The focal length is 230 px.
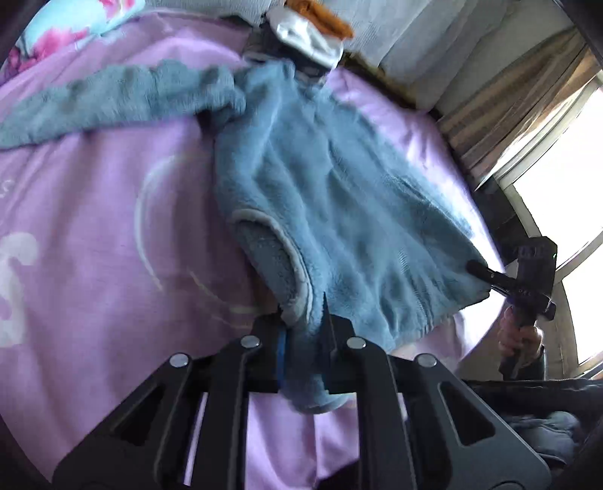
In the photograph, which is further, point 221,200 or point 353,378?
point 221,200

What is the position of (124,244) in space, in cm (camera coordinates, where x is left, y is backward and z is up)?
(9.2, -9.5, -0.2)

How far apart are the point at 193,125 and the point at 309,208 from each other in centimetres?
12.5

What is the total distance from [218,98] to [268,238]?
156 millimetres

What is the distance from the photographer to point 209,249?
0.424 feet

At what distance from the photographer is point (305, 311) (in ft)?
0.31

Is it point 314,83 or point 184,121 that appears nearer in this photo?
point 184,121

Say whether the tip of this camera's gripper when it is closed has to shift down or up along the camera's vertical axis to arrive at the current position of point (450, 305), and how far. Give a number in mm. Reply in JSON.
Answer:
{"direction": "down", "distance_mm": 41}

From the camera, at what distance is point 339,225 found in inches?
7.57

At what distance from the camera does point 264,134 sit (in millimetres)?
185

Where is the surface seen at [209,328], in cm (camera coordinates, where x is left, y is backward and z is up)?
(4.8, -10.7, -4.6)

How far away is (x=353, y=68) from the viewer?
68.3cm

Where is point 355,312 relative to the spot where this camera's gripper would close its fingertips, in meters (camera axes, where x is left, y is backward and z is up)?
(-0.037, -0.017, -0.014)

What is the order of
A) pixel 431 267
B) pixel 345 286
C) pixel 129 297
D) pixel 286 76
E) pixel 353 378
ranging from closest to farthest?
pixel 353 378
pixel 129 297
pixel 345 286
pixel 431 267
pixel 286 76

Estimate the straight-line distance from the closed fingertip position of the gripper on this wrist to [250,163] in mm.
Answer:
99

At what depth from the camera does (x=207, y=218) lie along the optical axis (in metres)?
0.14

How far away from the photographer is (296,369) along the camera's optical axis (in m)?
0.09

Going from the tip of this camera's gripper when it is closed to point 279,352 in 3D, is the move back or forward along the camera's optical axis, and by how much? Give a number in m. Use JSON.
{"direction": "back", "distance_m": 0.057}

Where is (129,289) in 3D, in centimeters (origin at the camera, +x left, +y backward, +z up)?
(8.5, -8.9, -2.4)

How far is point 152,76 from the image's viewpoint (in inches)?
5.99

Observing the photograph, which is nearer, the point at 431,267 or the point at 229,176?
the point at 229,176

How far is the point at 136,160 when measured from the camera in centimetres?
11.7

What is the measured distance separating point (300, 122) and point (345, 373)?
0.864 feet

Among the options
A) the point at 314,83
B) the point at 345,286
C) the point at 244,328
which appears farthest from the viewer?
the point at 314,83

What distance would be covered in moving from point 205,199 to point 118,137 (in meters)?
0.09

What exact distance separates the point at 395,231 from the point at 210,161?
7.54 inches

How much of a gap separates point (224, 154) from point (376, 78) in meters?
0.90
